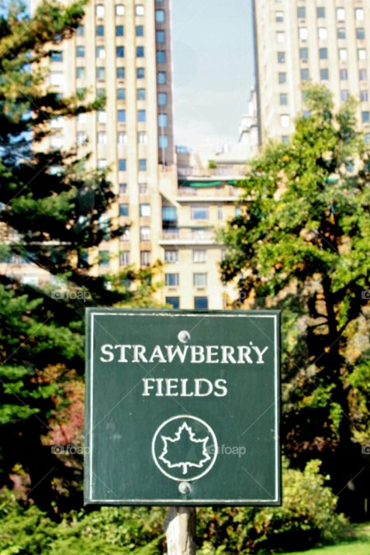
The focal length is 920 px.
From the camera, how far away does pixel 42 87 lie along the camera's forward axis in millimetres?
21215

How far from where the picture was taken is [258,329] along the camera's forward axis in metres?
5.53

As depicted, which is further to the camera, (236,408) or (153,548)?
(153,548)

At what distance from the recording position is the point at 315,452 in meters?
23.0

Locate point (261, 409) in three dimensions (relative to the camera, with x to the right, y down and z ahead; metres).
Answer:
(0.44, 0.77, 5.41)

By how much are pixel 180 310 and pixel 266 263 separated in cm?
1722

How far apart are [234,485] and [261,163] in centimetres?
1970

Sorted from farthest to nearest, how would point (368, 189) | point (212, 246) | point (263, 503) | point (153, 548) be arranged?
1. point (212, 246)
2. point (368, 189)
3. point (153, 548)
4. point (263, 503)

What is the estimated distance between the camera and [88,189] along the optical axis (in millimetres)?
19810

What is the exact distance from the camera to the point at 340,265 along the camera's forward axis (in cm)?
2208

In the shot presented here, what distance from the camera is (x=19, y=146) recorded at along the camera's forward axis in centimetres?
1937

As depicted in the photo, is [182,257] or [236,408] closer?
[236,408]

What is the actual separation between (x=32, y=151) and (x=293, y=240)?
6.88 metres

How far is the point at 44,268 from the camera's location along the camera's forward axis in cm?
1871

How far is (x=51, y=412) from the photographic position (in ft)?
56.8

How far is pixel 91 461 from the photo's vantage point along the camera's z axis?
528 centimetres

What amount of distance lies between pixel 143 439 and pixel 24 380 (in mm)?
13231

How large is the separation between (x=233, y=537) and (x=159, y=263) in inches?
303

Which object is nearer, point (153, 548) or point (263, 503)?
point (263, 503)

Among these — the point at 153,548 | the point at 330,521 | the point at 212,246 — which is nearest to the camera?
the point at 153,548

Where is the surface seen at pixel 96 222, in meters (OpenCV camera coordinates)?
(-1.88, -1.16, 19.57)

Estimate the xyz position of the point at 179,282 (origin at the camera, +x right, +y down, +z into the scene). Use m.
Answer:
(-0.45, 0.41, 76.55)

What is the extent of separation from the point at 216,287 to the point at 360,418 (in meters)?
52.2
